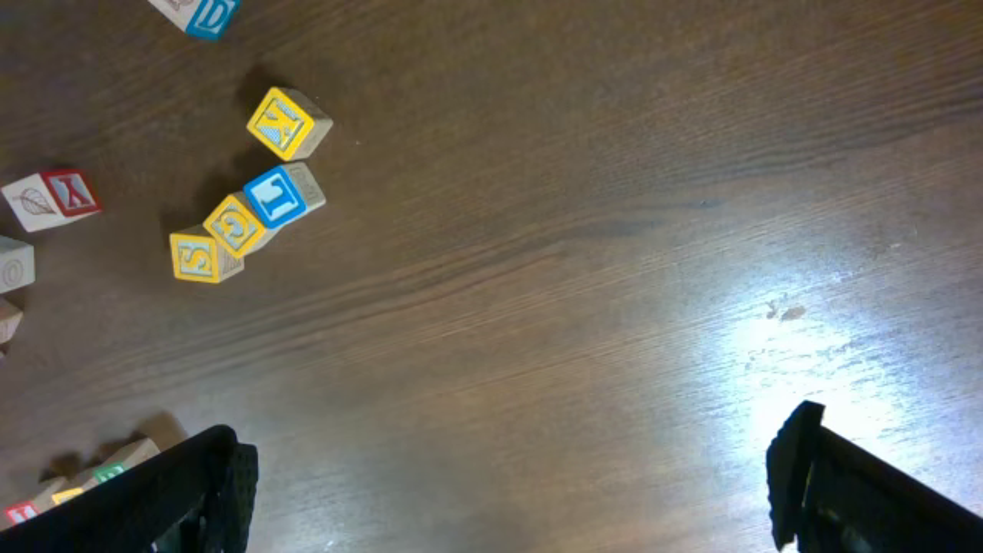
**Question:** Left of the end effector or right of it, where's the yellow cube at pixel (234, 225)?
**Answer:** Left

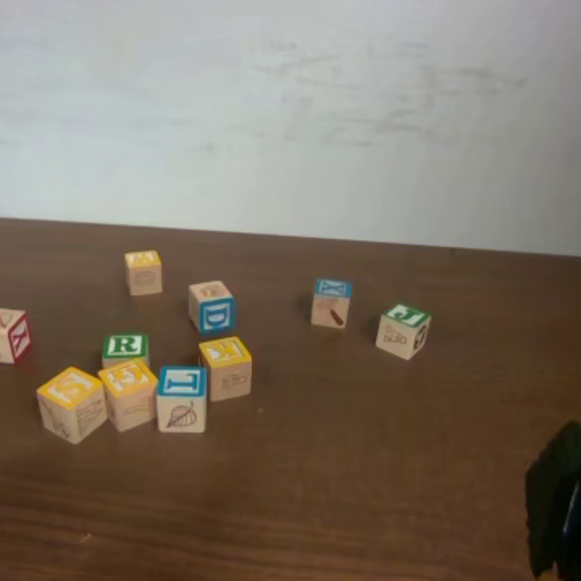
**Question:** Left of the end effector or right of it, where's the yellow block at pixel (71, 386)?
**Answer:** Left

